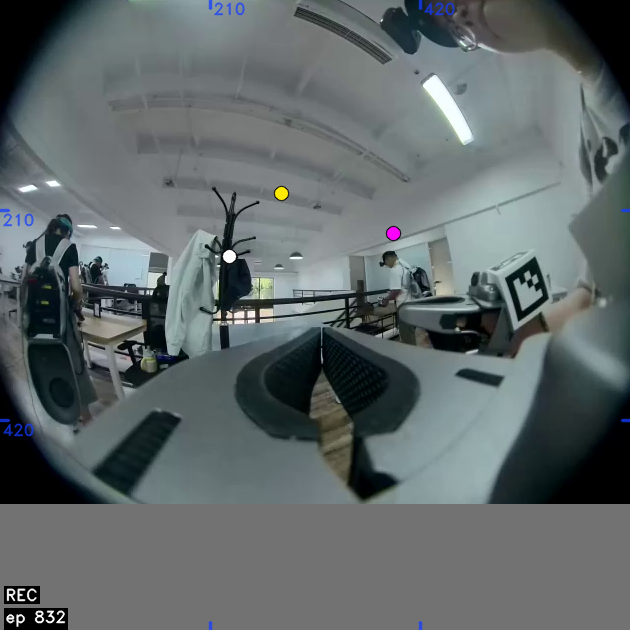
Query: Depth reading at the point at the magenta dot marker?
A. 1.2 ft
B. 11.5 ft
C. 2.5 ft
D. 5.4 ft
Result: B
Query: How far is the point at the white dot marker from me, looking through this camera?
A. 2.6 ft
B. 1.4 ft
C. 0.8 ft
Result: A
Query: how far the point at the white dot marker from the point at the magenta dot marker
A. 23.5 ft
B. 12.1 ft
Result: B
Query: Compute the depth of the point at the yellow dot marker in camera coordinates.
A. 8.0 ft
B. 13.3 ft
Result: B
